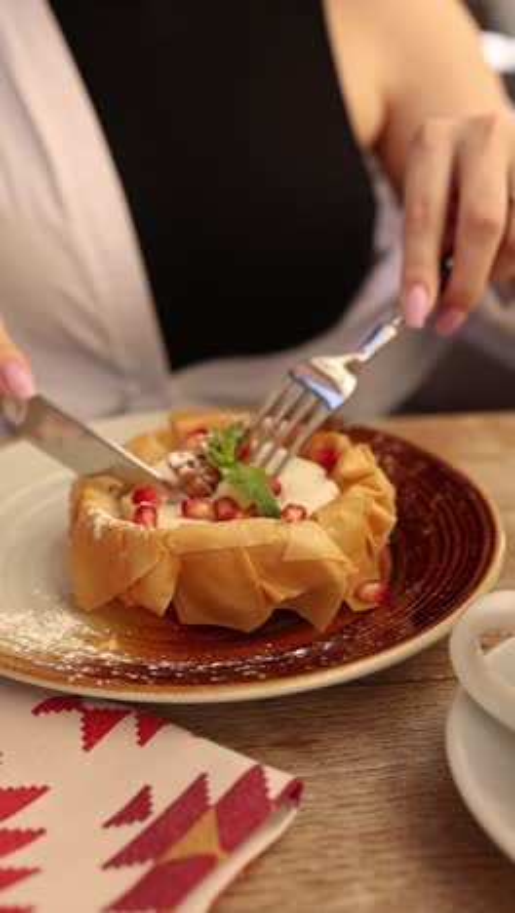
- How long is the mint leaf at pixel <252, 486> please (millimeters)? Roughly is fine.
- Maybe 25 mm.
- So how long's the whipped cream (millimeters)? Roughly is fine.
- It's about 68 mm long.
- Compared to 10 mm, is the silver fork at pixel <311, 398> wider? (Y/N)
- Y
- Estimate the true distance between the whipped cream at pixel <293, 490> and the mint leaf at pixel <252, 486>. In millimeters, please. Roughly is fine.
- ~37 mm
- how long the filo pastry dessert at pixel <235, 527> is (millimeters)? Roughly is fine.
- Somewhere around 118 mm.
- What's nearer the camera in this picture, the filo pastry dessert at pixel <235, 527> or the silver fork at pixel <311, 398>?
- The filo pastry dessert is closest.
